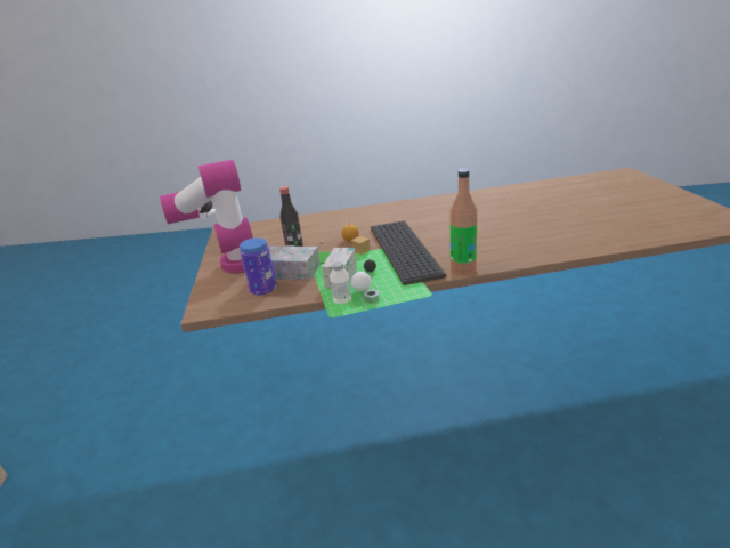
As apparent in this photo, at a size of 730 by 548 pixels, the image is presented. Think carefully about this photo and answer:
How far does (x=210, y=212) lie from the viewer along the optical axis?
1821 mm

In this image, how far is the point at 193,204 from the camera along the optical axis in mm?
1543

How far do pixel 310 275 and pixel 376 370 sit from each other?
3.024 ft

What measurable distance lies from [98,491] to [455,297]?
1901 mm

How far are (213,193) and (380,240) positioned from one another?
55.4 cm

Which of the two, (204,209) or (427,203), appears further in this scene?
(427,203)

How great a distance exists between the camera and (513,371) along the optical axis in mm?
2136

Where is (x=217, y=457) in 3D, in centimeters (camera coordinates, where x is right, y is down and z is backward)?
(-57.7, 71.5, -186.9)

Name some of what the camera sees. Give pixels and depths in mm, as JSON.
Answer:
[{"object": "box", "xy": [294, 262], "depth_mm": 1429}, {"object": "keyboard", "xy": [406, 254], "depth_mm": 1508}, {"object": "jar", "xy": [258, 266], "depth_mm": 1352}, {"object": "bottle", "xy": [290, 220], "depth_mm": 1549}]

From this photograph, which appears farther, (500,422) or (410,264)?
(500,422)

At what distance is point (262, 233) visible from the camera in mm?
1813

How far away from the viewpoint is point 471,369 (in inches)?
85.68

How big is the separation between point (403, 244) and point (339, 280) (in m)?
0.37

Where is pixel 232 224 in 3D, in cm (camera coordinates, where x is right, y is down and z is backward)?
(-41.4, -15.5, -149.2)

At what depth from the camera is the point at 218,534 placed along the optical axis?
1.58 m

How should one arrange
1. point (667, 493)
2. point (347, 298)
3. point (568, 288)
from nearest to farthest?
point (347, 298) < point (667, 493) < point (568, 288)

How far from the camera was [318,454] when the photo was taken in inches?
72.13

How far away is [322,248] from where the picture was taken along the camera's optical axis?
1646mm
